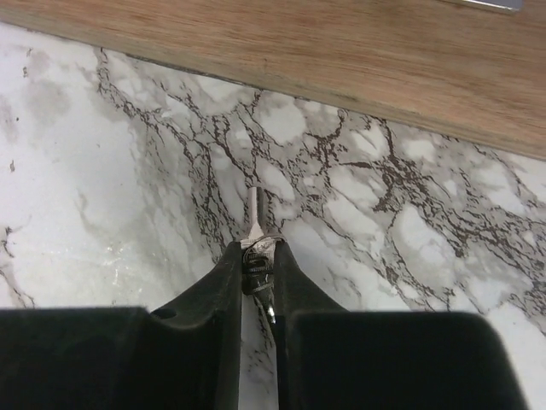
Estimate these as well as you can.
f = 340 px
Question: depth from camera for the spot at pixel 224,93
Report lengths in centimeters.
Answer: Approximately 17.5 centimeters.

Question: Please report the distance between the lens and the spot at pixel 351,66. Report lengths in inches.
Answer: Close to 6.4 inches.

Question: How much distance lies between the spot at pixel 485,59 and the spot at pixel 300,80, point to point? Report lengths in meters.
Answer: Estimated: 0.090 meters.

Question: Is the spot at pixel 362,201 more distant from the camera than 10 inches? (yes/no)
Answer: No

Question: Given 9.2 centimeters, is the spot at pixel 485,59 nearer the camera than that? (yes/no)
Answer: No

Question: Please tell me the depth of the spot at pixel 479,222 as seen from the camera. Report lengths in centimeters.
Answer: I'd estimate 15.7 centimeters.

